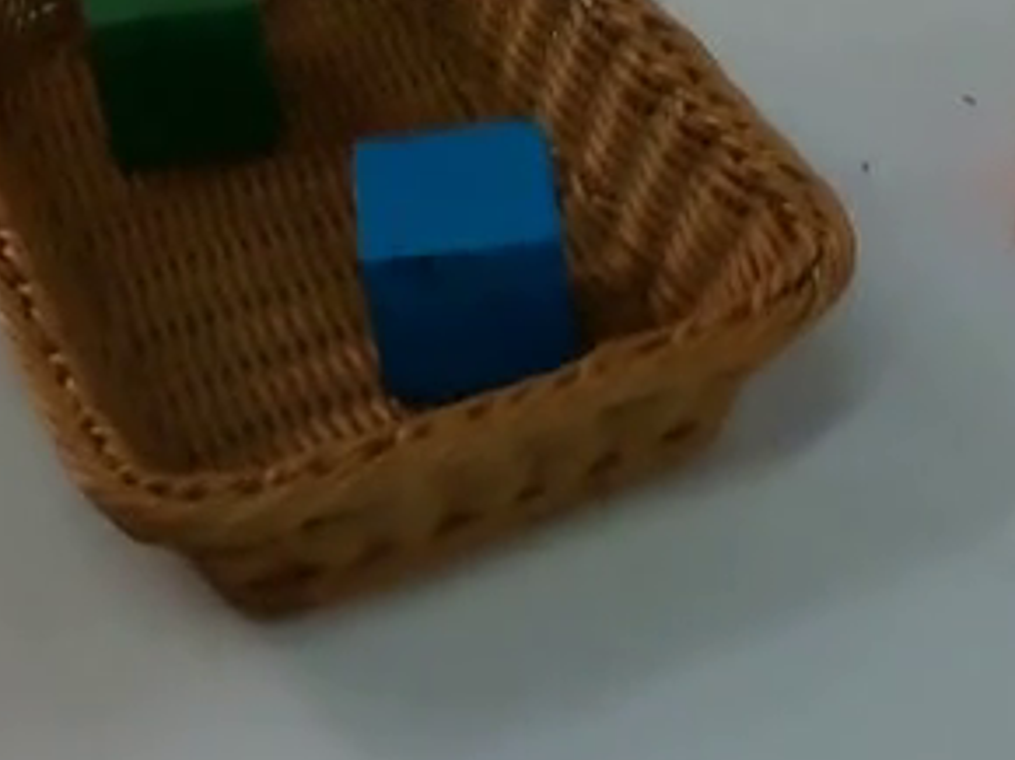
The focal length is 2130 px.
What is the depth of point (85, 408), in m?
0.480
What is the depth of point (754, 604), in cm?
51.2
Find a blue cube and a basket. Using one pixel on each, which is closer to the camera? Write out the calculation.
Blue cube: at (460, 232), depth ≈ 51.7 cm
Basket: at (180, 309), depth ≈ 58.5 cm
Depths: 51.7 < 58.5
Answer: blue cube
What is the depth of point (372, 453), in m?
0.467
